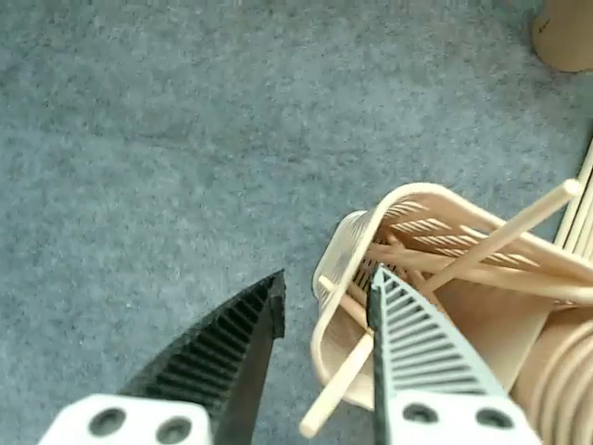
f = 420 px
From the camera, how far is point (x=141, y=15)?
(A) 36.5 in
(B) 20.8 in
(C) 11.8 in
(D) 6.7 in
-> C
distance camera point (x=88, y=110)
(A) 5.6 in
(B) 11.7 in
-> B
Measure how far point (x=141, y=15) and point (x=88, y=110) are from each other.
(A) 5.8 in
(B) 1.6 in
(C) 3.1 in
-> C
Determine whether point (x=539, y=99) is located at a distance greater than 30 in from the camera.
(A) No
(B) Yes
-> A
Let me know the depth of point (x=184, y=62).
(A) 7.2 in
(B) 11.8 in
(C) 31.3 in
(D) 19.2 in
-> B
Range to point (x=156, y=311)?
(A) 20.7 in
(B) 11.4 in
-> B
